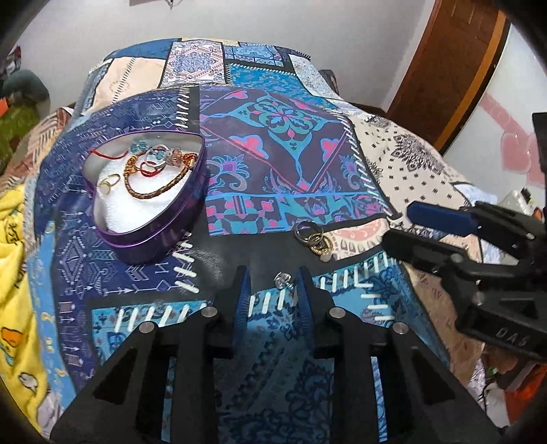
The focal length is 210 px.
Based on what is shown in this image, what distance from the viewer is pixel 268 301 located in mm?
121

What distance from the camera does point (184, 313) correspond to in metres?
0.10

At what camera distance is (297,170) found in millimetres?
199

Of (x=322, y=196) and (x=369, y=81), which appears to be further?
(x=369, y=81)

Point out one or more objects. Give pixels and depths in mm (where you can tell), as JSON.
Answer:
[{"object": "loose gold ring", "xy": [110, 180]}, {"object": "purple heart-shaped tin", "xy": [150, 219], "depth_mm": 102}, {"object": "patchwork bedspread", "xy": [403, 163], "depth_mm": 241}, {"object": "braided gold bracelet", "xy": [156, 184]}, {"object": "little clear-stone ring", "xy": [283, 278]}]

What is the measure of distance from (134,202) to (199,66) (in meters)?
0.53

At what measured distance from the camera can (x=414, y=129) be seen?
1.51 metres

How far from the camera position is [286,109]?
0.23 m

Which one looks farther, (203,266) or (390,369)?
(203,266)

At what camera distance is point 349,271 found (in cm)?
14.7

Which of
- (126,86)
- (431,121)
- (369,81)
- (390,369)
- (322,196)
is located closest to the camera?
(390,369)

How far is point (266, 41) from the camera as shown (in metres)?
1.02

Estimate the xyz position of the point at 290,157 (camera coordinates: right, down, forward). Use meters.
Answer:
(0.016, -0.062, 0.201)

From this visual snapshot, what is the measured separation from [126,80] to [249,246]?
0.54 meters

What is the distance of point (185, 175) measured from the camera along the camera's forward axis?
4.73 inches

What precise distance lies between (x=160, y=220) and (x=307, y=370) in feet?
0.38

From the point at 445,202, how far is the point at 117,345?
0.32 meters

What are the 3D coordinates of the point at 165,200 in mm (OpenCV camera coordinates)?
(-63, -11, 110)
